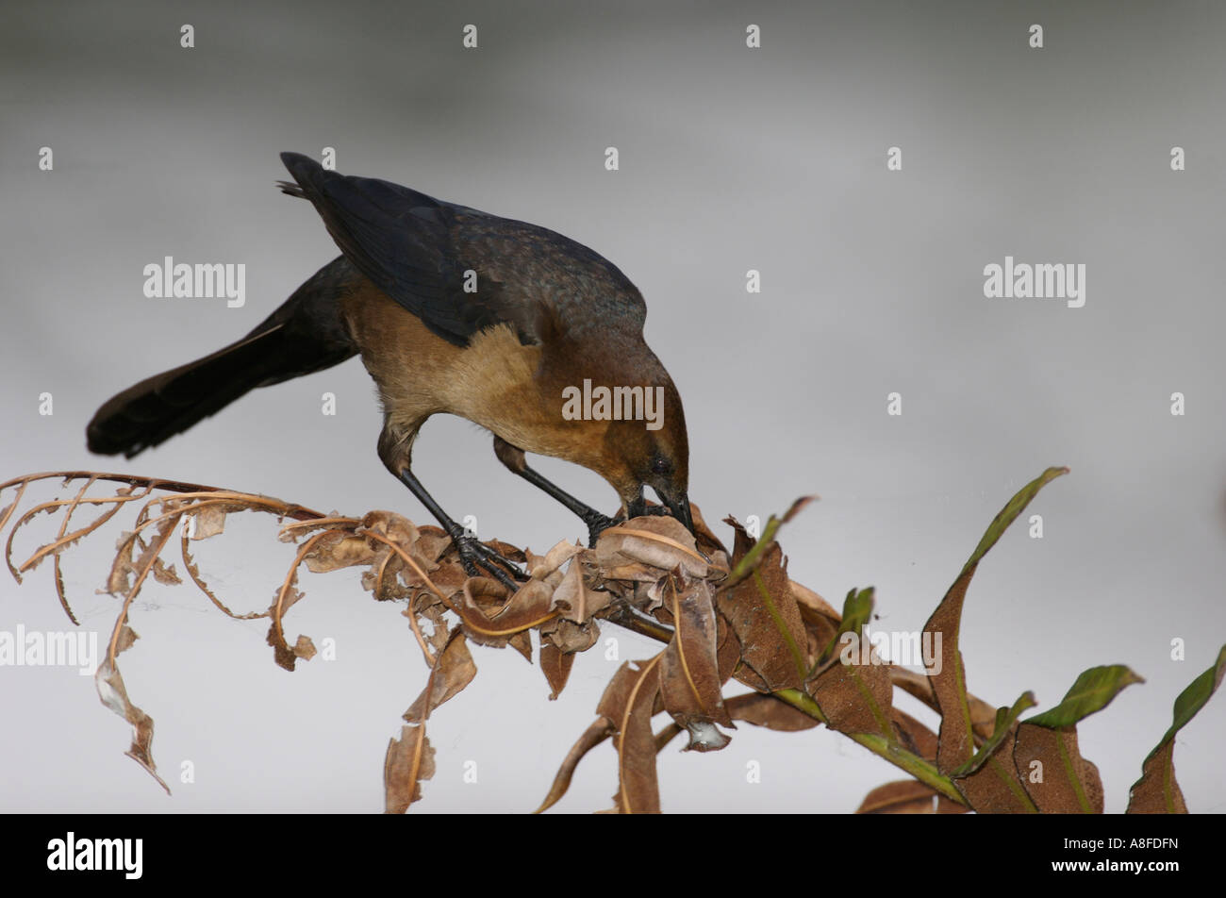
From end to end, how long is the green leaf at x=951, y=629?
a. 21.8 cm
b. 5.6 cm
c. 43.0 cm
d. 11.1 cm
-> d
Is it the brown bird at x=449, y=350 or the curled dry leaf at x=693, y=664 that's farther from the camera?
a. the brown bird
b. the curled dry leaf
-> a
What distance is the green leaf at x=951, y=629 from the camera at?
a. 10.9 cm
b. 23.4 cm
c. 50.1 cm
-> c
